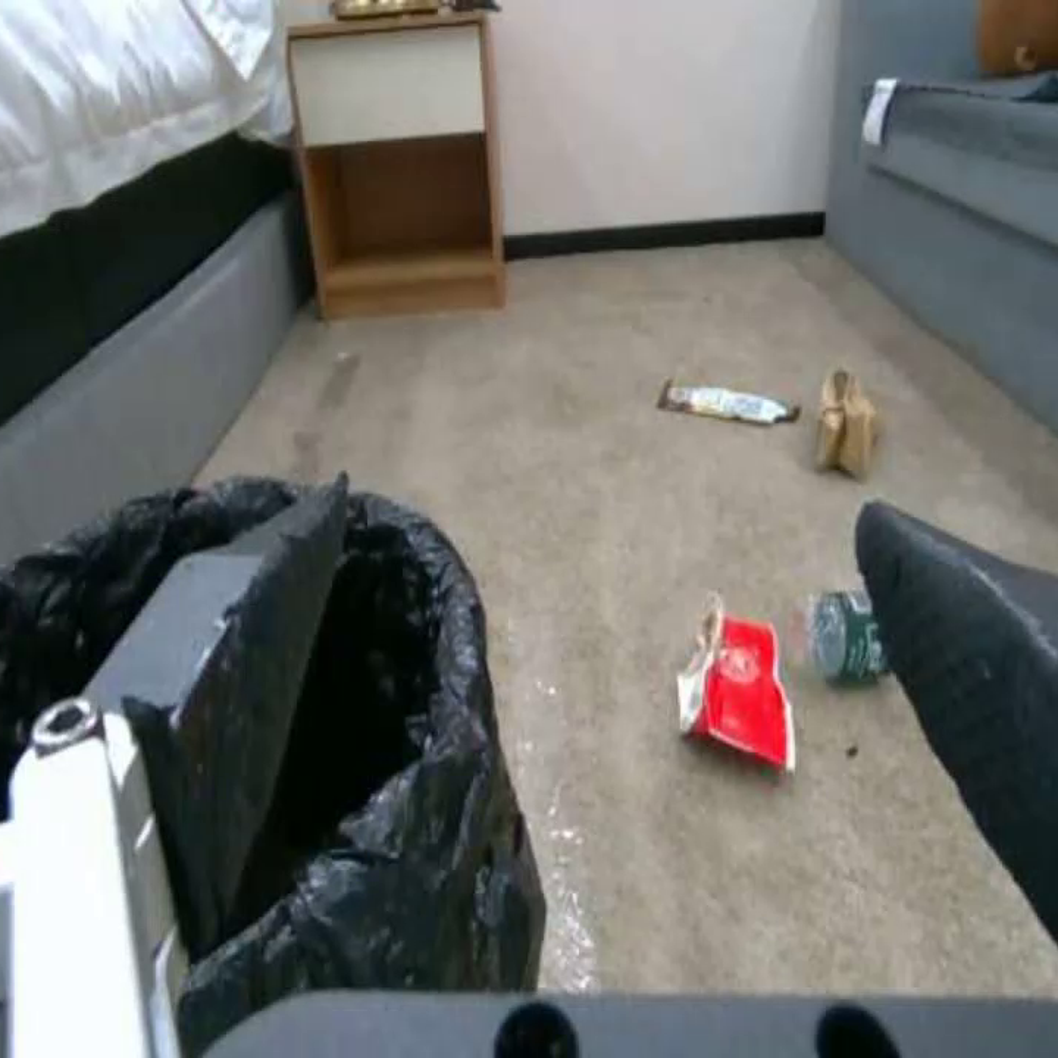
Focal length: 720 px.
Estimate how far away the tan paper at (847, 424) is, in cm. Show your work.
Real size ≈ 7.9 cm
Opposite edges: (819, 421), (876, 427)
Size in the image = sqrt((876 - 819)^2 + (427 - 421)^2) = 57 px
Depth = focal length * real size / size in the image = 720 * 7.9 / 57 = 99.8 cm
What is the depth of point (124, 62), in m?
0.858
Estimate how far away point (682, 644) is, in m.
0.734
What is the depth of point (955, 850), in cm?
54.8
